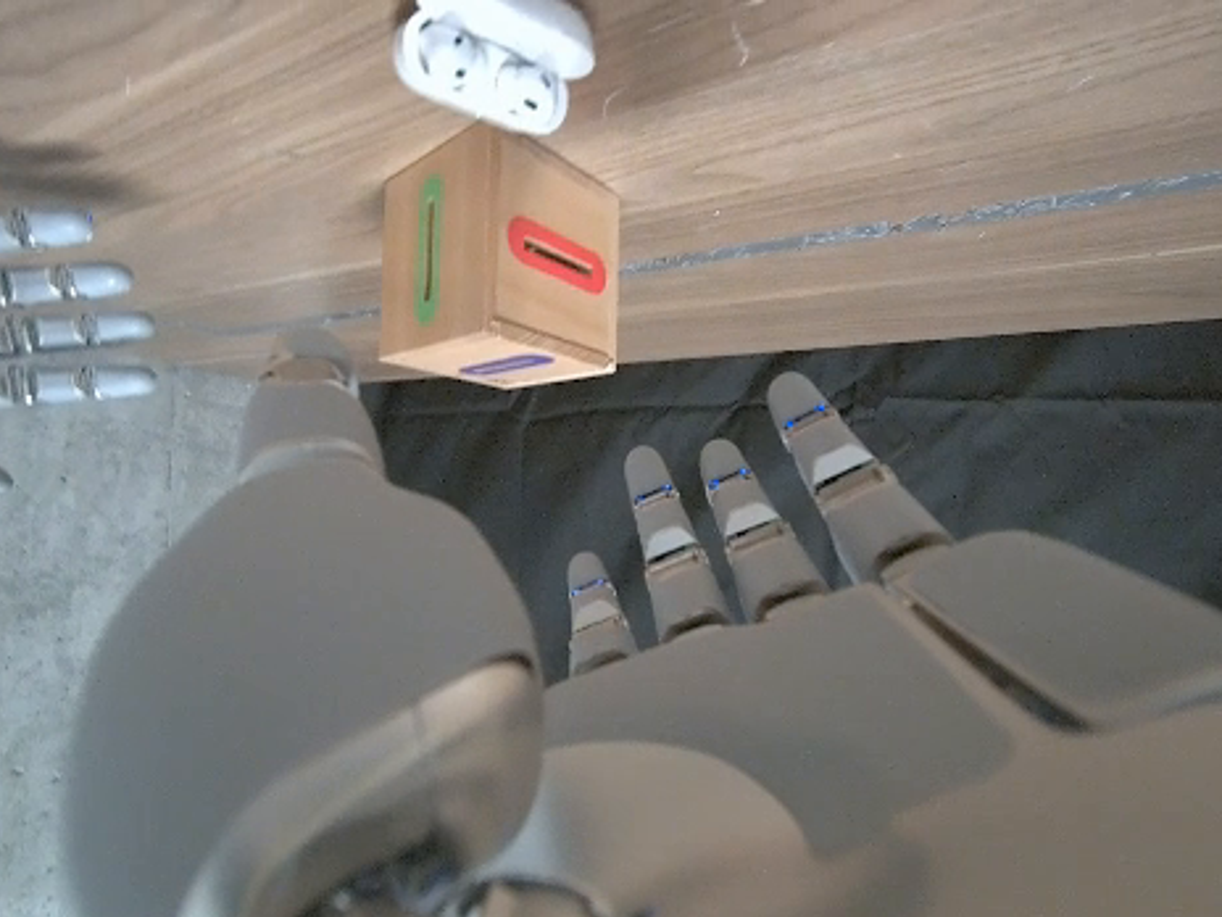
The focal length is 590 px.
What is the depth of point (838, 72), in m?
0.22
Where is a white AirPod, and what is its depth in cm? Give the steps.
Position in the image: (491, 54)
Edges: (396, 67), (591, 67)
Apparent size = 591 - 396 = 195 px
Actual size: about 6.6 cm
Distance from the camera = focal length * actual size / apparent size = 590 * 6.6 / 195 = 20.0 cm
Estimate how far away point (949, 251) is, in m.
0.37
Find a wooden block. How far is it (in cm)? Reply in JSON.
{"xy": [496, 214], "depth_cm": 25.4}
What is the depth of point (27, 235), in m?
0.28
